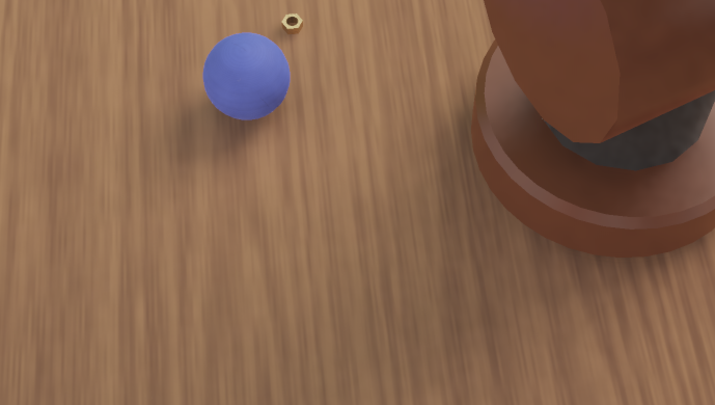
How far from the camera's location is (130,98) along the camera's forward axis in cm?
62.9

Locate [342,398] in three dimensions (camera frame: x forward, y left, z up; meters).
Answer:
(0.545, 0.006, -0.087)

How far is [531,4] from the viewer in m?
0.498

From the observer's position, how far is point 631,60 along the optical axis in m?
0.454

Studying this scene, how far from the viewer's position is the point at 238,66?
23.14 inches

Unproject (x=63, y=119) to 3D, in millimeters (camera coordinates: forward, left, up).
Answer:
(622, 148, 41)

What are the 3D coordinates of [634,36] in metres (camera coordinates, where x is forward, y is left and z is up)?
(0.452, -0.102, 0.061)

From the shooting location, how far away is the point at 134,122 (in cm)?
62.1

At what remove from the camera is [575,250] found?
0.583 m

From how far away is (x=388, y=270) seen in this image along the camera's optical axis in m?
0.577

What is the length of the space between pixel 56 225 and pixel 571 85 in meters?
0.255

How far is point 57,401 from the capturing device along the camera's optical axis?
1.787ft

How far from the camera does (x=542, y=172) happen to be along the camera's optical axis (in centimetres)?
56.4

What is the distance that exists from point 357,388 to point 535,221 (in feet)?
0.379

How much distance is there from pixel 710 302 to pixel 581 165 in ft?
0.288
